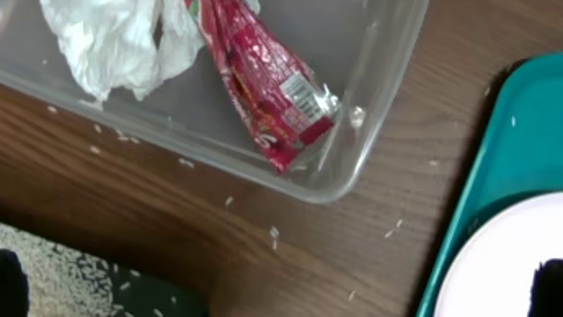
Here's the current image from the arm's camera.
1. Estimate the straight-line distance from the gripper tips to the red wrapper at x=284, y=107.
25 centimeters
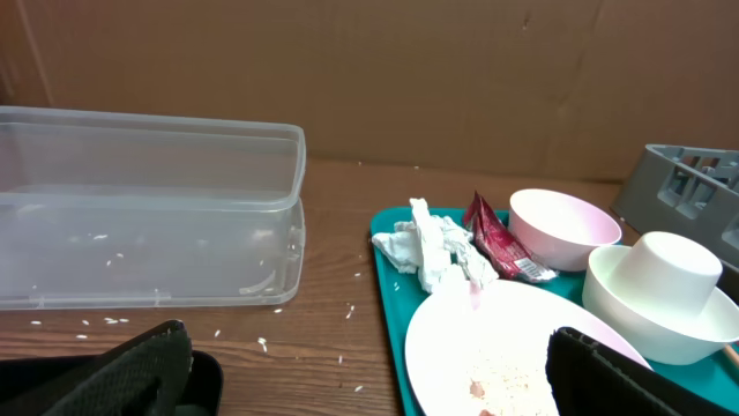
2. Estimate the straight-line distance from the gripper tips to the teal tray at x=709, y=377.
37 centimeters
